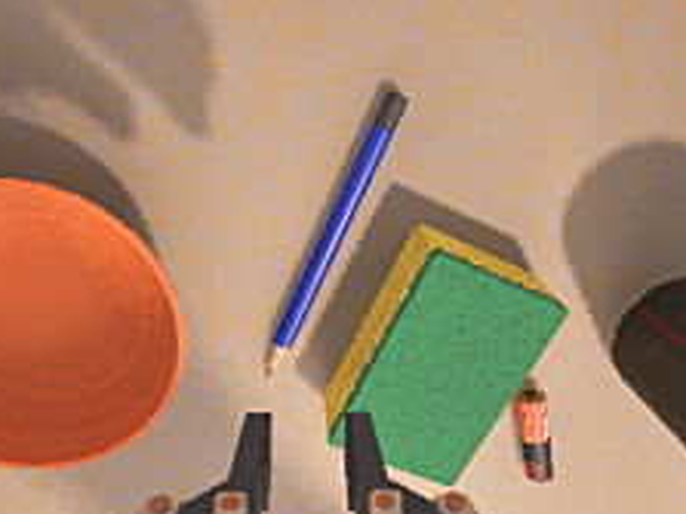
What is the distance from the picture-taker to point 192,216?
26.9 centimetres

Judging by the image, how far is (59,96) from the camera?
247mm

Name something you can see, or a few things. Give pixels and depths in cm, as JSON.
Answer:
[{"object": "pen", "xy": [336, 226], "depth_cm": 26.7}, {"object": "sponge", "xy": [441, 355], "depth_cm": 26.3}, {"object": "battery", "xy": [536, 435], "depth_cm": 31.1}, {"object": "bowl", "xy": [13, 324], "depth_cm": 27.5}]

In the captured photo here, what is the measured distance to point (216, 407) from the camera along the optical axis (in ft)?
1.001

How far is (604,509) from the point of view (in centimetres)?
35.2

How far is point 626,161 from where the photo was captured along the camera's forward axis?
279 millimetres
